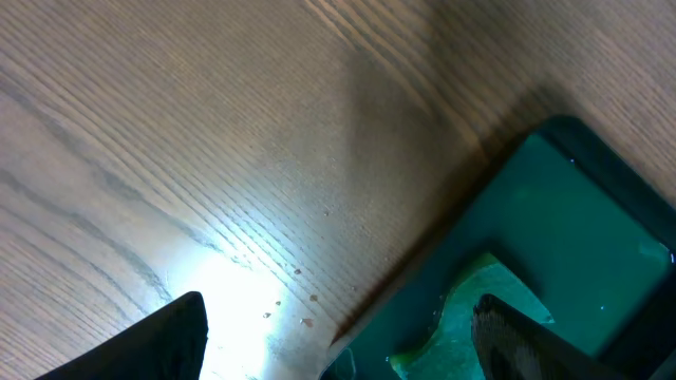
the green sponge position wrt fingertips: 0.086 m to the right / 0.173 m down / 0.117 m forward
